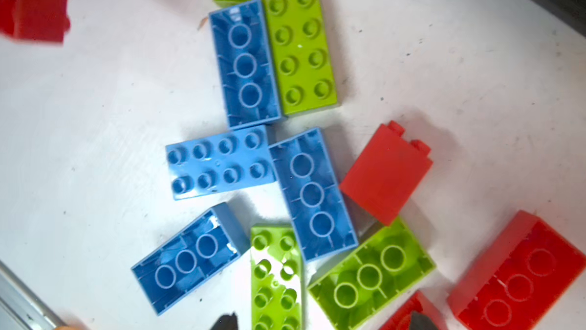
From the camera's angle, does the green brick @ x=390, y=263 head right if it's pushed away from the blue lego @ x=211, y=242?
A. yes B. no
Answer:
A.
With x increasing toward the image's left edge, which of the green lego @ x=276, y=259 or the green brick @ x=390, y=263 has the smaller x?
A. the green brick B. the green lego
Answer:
A.
